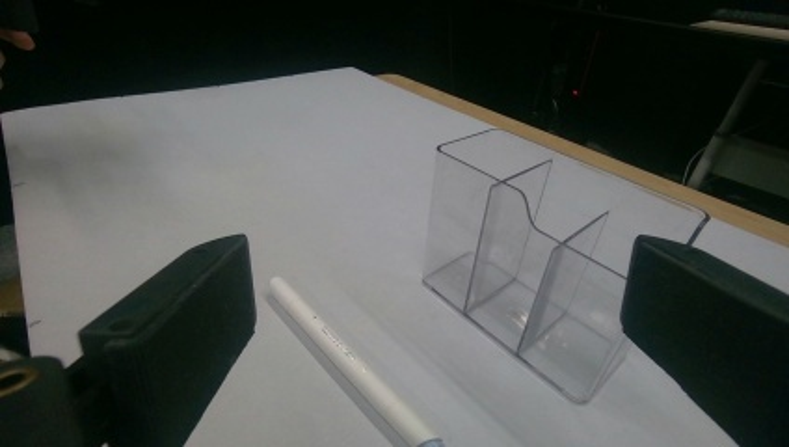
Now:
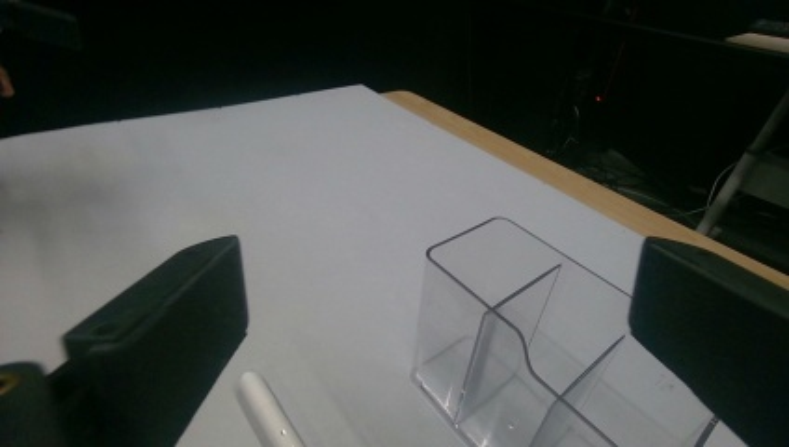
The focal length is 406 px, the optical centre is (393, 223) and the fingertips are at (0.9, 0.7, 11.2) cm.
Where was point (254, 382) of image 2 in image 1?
[281, 284]
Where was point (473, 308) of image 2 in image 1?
[481, 184]
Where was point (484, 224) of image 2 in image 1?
[484, 132]
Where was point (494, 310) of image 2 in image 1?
[500, 182]
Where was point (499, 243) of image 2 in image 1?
[498, 144]
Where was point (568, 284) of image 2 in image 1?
[560, 173]
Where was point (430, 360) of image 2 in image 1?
[438, 270]
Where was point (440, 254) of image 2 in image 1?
[449, 149]
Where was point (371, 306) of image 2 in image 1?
[380, 234]
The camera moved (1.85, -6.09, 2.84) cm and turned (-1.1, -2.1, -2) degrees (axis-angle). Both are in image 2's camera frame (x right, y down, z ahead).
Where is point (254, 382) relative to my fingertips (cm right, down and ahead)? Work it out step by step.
Same point in image 1: (281, 284)
Lens distortion: small
With the camera's turn undone = (281, 284) rotated by (1.1, 2.1, 2) degrees = (295, 272)
Shift in y = 272 − 382 = -110 px
Pixels from centre = 272 − 223 = 49 px
Depth = (focal length × move down − pixels from centre × move ahead) ÷ shift = (406 × (-6.09) − 49 × 2.84) ÷ (-110) = (-2472.54 − 139.16) ÷ (-110) = -2611.7 ÷ (-110) = 23.7 cm
Right of the camera = (x − centre x) × depth ÷ focal length = (254 − 393) × 23.7 ÷ 406 = -8.1 cm
Down from the camera = (y − centre y) × depth ÷ focal length = (382 − 223) × 23.7 ÷ 406 = 9.3 cm
From the fingertips = (right, down, depth) − fingertips = (-8.1, 9.3, 23.7) − (0.9, 0.7, 11.2) = (-9.0, 8.6, 12.5) cm
If I closed now, would that point be between the fingertips? no
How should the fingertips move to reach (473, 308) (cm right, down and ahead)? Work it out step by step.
Same point in image 1: (481, 184)
Lens distortion: small
With the camera's turn undone = (481, 184) rotated by (1.1, 2.1, 2) degrees = (498, 179)
Shift in y = 179 − 308 = -129 px
Pixels from centre = 179 − 223 = -44 px
Depth = (focal length × move down − pixels from centre × move ahead) ÷ shift = (406 × (-6.09) − (-44) × 2.84) ÷ (-129) = (-2472.54 − (-124.96)) ÷ (-129) = -2347.58 ÷ (-129) = 18.2 cm
Right of the camera = (x − centre x) × depth ÷ focal length = (473 − 393) × 18.2 ÷ 406 = 3.6 cm
Down from the camera = (y − centre y) × depth ÷ focal length = (308 − 223) × 18.2 ÷ 406 = 3.8 cm
From the fingertips = (right, down, depth) − fingertips = (3.6, 3.8, 18.2) − (0.9, 0.7, 11.2) = (2.7, 3.1, 7.0) cm
If I closed now, would that point be between the fingertips? no
